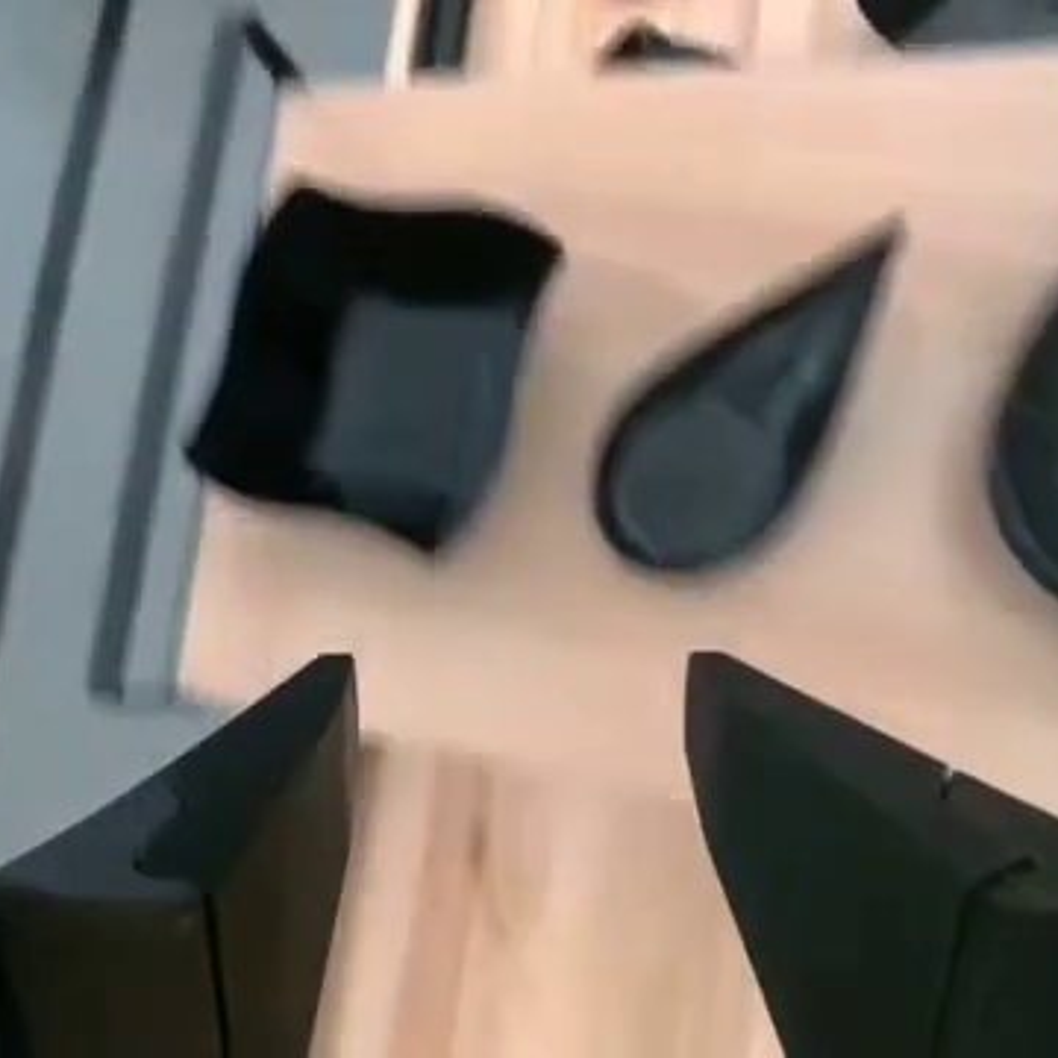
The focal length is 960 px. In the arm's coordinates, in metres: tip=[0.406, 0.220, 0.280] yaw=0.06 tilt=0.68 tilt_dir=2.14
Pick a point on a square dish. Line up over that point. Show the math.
Square dish: at (374, 371)
Where the gripper would land: (693, 737)
Offset right in the image ~ -0.075 m
Offset up in the image ~ 0.099 m
Image right, in the arm's axes = (cos(yaw), sin(yaw)) = (cos(0.06), sin(0.06)) = (0.998, 0.060)
Image up, in the arm's axes = (-sin(yaw), cos(yaw)) = (-0.060, 0.998)
Move = offset right * image right + offset up * image up = -0.075 * (0.998, 0.060) + 0.099 * (-0.060, 0.998) = (-0.081, 0.094) m
New position = tip + move = (0.406, 0.220) + (-0.081, 0.094) = (0.325, 0.314) m
Distance to move = sqrt((-0.081)**2 + 0.094**2) = 0.124 m
Already lined up (within 0.02 m)? 0.124 >= 0.02, so no
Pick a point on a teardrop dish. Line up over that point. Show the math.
Teardrop dish: at (745, 442)
Where the gripper would land: (693, 737)
Offset right in the image ~ 0.019 m
Offset up in the image ~ 0.070 m
Image right, in the arm's axes = (cos(yaw), sin(yaw)) = (cos(0.06), sin(0.06)) = (0.998, 0.060)
Image up, in the arm's axes = (-sin(yaw), cos(yaw)) = (-0.060, 0.998)
Move = offset right * image right + offset up * image up = 0.019 * (0.998, 0.060) + 0.070 * (-0.060, 0.998) = (0.015, 0.071) m
New position = tip + move = (0.406, 0.220) + (0.015, 0.071) = (0.421, 0.291) m
Distance to move = sqrt(0.015**2 + 0.071**2) = 0.073 m
Already lined up (within 0.02 m)? 0.073 >= 0.02, so no
